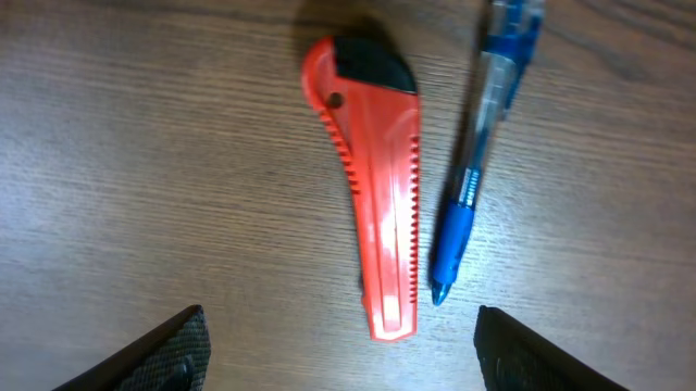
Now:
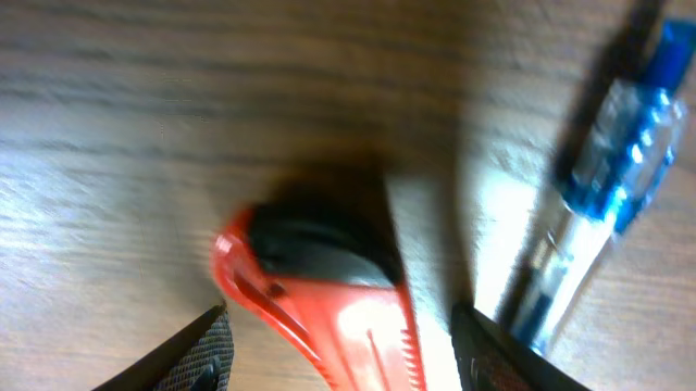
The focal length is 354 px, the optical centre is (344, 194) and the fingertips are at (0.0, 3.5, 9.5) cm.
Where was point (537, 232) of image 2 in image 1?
[471, 86]
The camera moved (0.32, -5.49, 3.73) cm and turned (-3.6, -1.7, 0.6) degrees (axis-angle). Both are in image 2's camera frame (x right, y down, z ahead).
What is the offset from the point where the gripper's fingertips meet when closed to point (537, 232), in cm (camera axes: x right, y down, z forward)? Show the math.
Same point in image 1: (471, 86)
Lens distortion: small
Corrected for the turn = (471, 86) rotated by (3.6, 1.7, -0.6) degrees = (485, 58)
Disparity in y = 58 - 232 = -174 px
Pixels from centre = 58 - 194 = -136 px
Depth = (focal length * move down - pixels from centre * move ahead) / disparity = (354 * (-5.49) - (-136) * 3.73) / (-174) = (-1943.46 - (-507.28)) / (-174) = -1436.18 / (-174) = 8.3 cm
Right of the camera = (x - centre x) * depth / focal length = (537 - 344) * 8.3 / 354 = 4.5 cm
Down from the camera = (y - centre y) * depth / focal length = (232 - 194) * 8.3 / 354 = 0.9 cm
From the fingertips = (right, down, depth) - fingertips = (4.5, 0.9, 8.3) - (0.0, 3.5, 9.5) = (4.5, -2.6, -1.2) cm
Between the fingers? no
